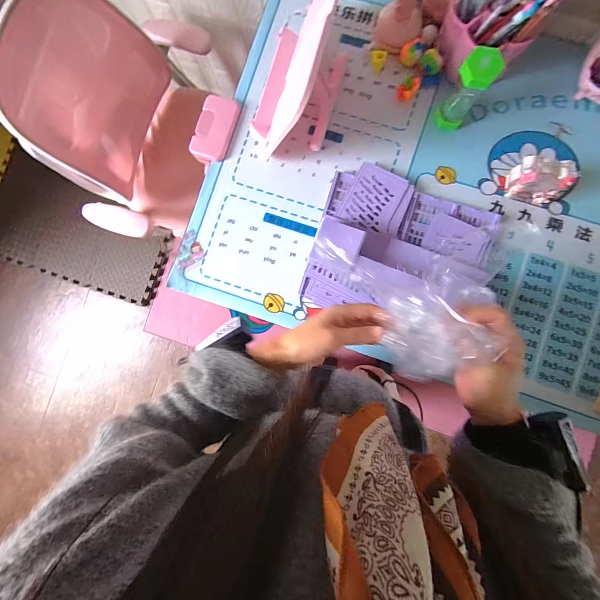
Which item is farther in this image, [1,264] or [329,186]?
[1,264]

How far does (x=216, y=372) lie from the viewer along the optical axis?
12.32 inches

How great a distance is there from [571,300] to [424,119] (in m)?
0.417

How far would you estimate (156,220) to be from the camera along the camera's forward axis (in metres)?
0.848

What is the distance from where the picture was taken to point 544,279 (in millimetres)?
536

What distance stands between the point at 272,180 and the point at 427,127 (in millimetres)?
298

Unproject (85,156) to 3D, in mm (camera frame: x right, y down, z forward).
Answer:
(-458, -306, 645)

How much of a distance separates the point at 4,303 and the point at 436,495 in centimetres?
143.3

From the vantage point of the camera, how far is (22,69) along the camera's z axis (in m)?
0.533

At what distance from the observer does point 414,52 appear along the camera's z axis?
52.5cm

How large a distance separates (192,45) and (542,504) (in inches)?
39.04

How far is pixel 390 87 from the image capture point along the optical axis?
556mm

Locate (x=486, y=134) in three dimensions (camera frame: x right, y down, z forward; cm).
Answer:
(33.5, -29.8, 54.3)

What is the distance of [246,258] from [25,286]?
101.3cm

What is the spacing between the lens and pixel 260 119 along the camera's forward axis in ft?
1.818

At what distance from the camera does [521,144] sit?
1.762 feet

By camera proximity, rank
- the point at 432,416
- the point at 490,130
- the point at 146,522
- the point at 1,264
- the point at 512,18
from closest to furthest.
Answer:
the point at 146,522 → the point at 512,18 → the point at 490,130 → the point at 432,416 → the point at 1,264

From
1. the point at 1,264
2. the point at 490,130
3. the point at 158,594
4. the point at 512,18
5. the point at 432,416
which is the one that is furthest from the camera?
the point at 1,264

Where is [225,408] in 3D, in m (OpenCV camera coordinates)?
(-0.079, 0.115, 0.321)

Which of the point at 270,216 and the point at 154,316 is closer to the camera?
the point at 270,216

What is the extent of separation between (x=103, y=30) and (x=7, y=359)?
3.539ft

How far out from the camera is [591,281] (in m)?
0.530

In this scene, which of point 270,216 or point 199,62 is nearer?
point 270,216
